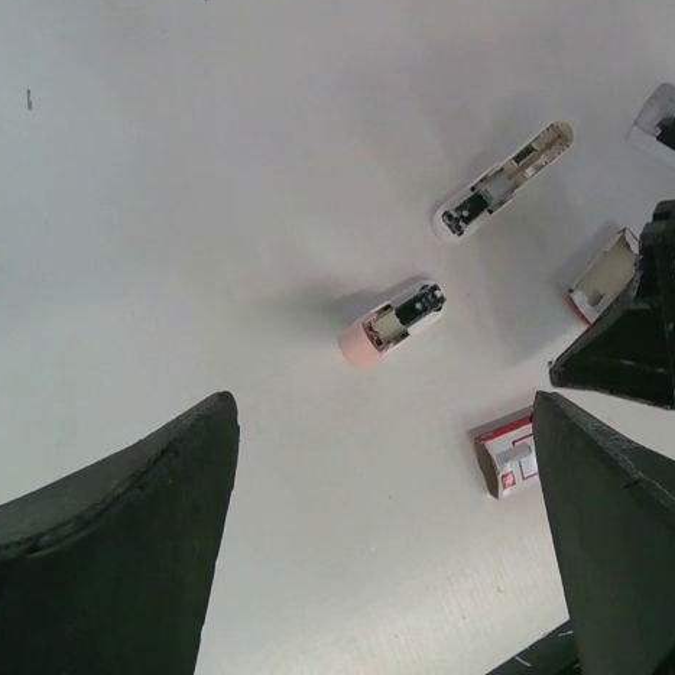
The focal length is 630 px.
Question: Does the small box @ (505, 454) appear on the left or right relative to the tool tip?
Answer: Right.

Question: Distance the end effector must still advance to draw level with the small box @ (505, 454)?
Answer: 10.5 centimetres.

